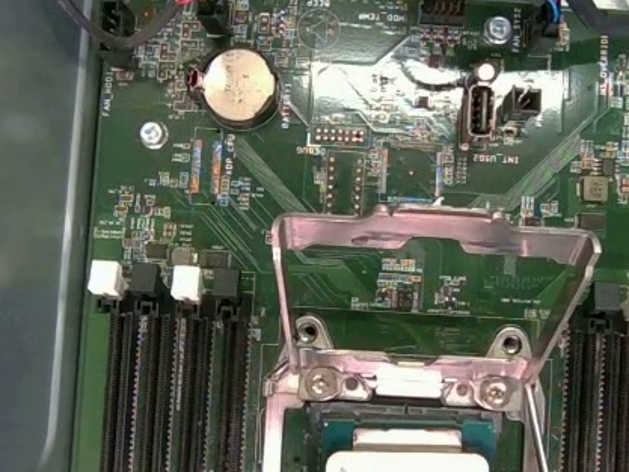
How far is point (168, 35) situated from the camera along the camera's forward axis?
17.3 cm

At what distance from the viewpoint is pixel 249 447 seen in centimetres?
16.3

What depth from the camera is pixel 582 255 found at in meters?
0.159

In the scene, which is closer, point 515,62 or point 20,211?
point 20,211

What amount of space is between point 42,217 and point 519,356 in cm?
12.6

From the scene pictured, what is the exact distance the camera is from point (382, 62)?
0.168m

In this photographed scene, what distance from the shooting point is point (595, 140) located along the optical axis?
6.34 inches

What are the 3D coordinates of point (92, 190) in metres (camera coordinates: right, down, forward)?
(-0.061, -0.013, 0.173)

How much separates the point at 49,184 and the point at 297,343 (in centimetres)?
7.4

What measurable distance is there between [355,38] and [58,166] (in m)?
0.086

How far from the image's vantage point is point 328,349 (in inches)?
6.24

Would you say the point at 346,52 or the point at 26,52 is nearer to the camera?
the point at 26,52

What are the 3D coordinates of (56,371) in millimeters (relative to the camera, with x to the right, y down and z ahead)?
(-67, 36, 163)

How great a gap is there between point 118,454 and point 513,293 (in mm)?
116

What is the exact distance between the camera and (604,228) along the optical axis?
159 millimetres

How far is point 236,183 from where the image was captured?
6.65 inches

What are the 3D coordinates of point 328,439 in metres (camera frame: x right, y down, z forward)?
(0.004, 0.053, 0.156)

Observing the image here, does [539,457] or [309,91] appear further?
[309,91]

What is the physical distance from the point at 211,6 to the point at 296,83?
1.15 inches

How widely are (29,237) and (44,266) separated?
0.010 m

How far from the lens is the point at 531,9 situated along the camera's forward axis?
0.163 meters
